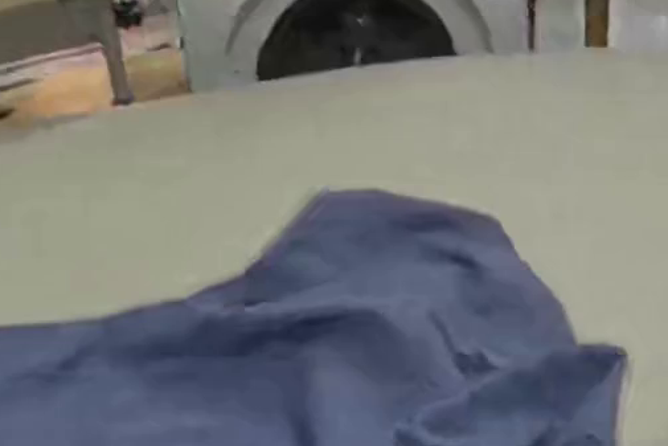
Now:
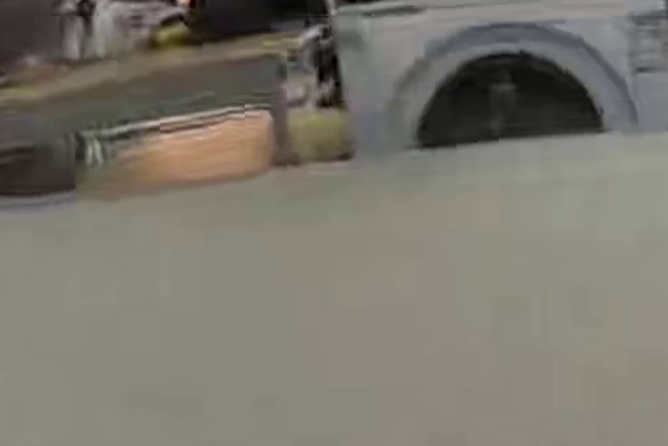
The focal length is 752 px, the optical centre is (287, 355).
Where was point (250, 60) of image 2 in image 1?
out of view
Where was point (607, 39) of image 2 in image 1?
out of view
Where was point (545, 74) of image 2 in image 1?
[400, 2]
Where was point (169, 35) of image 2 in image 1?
out of view
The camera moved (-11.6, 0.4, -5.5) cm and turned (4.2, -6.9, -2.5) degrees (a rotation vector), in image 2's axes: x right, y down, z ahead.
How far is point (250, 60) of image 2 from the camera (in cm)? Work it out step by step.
Same point in image 1: out of view, so can't triangulate
Depth ≈ 116.3 cm
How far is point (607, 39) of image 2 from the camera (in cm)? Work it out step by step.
Same point in image 1: out of view, so can't triangulate
Depth ≈ 114.4 cm
